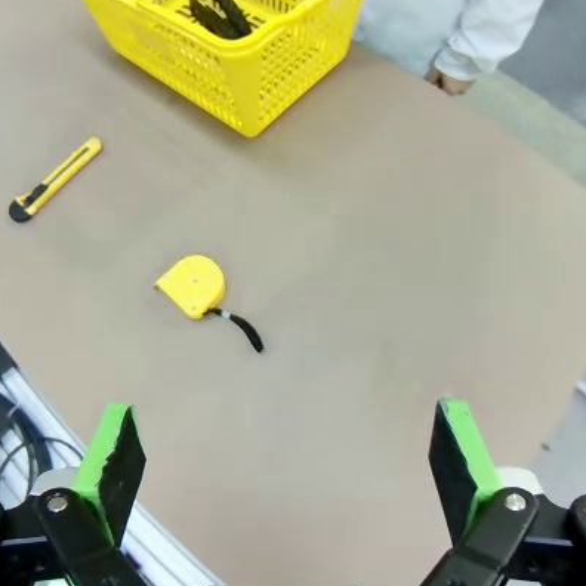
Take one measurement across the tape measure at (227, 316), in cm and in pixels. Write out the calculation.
Physical span: about 12.7 cm
Opposite edges: (174, 263), (262, 351)
Span in the image = sqrt((262 - 174)^2 + (351 - 263)^2) = 124 px
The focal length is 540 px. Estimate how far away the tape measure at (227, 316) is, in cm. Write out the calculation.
Distance = focal length * physical span / span in the image = 540 * 12.7 / 124 = 55.3 cm
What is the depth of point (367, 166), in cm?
61.2
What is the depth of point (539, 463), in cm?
128.7
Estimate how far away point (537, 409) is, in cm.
48.4
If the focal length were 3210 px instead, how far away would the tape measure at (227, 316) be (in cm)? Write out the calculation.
Distance = focal length * physical span / span in the image = 3210 * 12.7 / 124 = 328.8 cm
